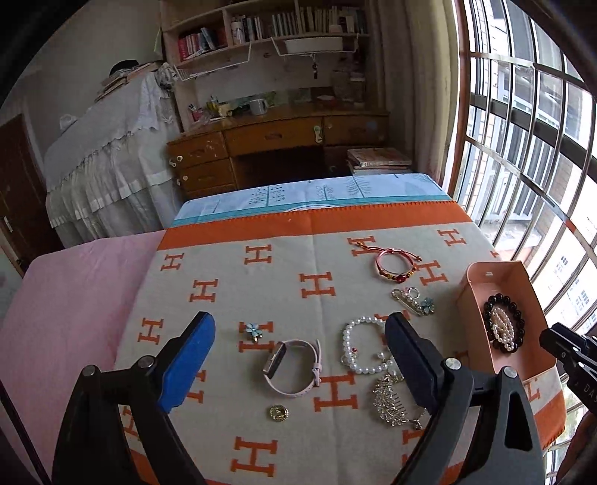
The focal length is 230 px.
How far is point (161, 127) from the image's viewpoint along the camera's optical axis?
3.410 feet

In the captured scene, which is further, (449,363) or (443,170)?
(443,170)

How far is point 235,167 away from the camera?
3.855 feet

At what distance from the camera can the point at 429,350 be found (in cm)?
7.5

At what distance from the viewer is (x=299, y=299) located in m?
0.304

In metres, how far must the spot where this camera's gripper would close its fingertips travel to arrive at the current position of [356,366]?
0.147

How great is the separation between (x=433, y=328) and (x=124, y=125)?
63.83 inches

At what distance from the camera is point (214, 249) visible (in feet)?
1.314

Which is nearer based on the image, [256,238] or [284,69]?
[256,238]

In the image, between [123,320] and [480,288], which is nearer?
[480,288]

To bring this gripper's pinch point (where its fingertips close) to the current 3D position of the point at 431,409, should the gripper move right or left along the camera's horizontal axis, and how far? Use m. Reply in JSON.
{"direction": "right", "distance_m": 0.047}

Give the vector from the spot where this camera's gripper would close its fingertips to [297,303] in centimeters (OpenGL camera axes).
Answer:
(0.1, -3.2, -16.9)

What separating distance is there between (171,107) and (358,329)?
155.5cm

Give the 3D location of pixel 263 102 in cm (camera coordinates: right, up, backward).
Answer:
(-17.7, 80.0, -102.6)

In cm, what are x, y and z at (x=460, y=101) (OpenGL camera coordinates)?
(66.0, 61.1, -59.1)

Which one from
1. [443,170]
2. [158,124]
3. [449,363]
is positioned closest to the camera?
[449,363]

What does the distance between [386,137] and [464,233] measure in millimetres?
877

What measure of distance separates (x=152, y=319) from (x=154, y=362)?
0.298 meters

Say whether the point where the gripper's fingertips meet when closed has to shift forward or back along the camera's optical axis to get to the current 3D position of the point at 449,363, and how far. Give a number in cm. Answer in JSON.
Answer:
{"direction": "back", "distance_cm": 6.5}

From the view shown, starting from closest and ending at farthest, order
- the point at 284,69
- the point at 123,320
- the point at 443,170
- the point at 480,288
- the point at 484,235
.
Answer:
the point at 480,288 → the point at 484,235 → the point at 123,320 → the point at 443,170 → the point at 284,69

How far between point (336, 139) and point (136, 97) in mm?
1211

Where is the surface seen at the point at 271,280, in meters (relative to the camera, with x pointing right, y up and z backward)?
(-0.037, -0.040, -0.334)

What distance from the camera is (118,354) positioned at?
25.3 cm

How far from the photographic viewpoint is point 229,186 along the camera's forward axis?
4.006 feet

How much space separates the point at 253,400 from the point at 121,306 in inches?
20.39

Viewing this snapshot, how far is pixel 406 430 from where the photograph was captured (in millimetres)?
162

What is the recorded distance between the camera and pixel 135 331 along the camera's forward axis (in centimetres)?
28.5
